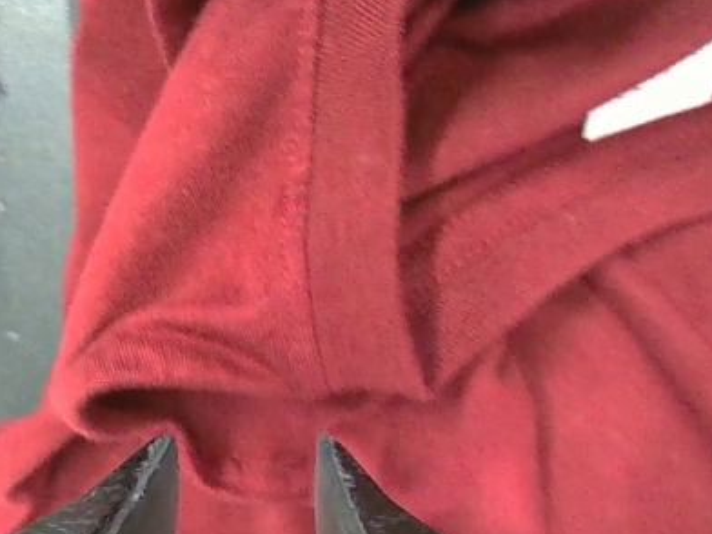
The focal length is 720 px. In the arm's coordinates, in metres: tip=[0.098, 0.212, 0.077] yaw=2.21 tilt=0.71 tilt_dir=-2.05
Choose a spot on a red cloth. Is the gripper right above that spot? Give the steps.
Red cloth: pixel (356, 233)
Where the gripper would land: (302, 404)
Offset right in the picture ~ 0.024 m
Offset up in the picture ~ 0.046 m
Picture right, in the arm's axes = (cos(yaw), sin(yaw)) = (cos(2.21), sin(2.21)) = (-0.597, 0.803)
Picture up, in the arm's axes = (-sin(yaw), cos(yaw)) = (-0.803, -0.597)
Move = offset right * picture right + offset up * picture up = 0.024 * (-0.597, 0.803) + 0.046 * (-0.803, -0.597) = (-0.051, -0.008) m
New position = tip + move = (0.098, 0.212) + (-0.051, -0.008) = (0.047, 0.204) m
Distance to move = sqrt((-0.051)**2 + (-0.008)**2) = 0.052 m
Lined up (within 0.02 m)? 0.052 >= 0.02, so no
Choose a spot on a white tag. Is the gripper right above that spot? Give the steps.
White tag: pixel (687, 84)
Where the gripper would land: (302, 404)
Offset right in the picture ~ 0.083 m
Offset up in the picture ~ 0.077 m
Picture right, in the arm's axes = (cos(yaw), sin(yaw)) = (cos(2.21), sin(2.21)) = (-0.597, 0.803)
Picture up, in the arm's axes = (-sin(yaw), cos(yaw)) = (-0.803, -0.597)
Move = offset right * picture right + offset up * picture up = 0.083 * (-0.597, 0.803) + 0.077 * (-0.803, -0.597) = (-0.111, 0.021) m
New position = tip + move = (0.098, 0.212) + (-0.111, 0.021) = (-0.013, 0.233) m
Distance to move = sqrt((-0.111)**2 + 0.021**2) = 0.113 m
Lined up (within 0.02 m)? 0.113 >= 0.02, so no
